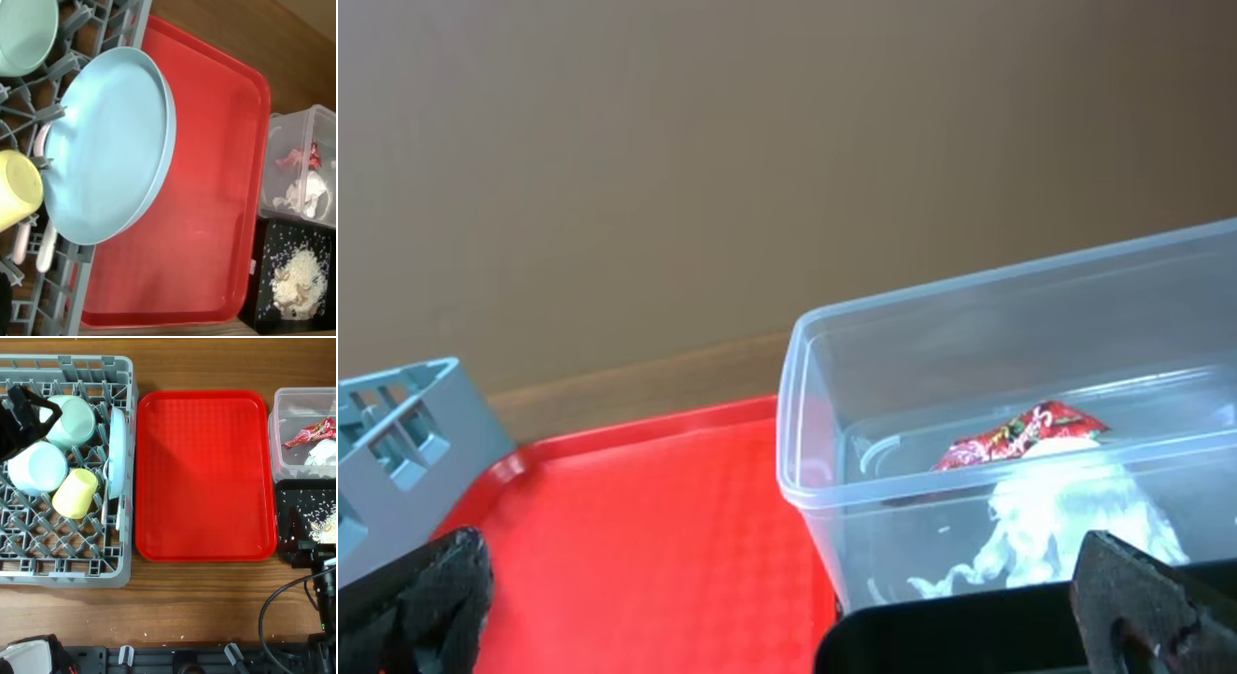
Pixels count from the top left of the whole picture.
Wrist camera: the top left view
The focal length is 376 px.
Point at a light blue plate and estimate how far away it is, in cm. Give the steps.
Location: (108, 145)
Edge pixels: (66, 238), (151, 59)
Apparent size = √((151 − 66)² + (238 − 59)²) = 198 px
True size ≈ 17.9 cm
Distance = focal length × true size ÷ apparent size = 376 × 17.9 ÷ 198 = 34.0 cm
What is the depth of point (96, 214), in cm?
35.1
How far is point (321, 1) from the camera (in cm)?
68.3
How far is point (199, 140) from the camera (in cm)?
56.5
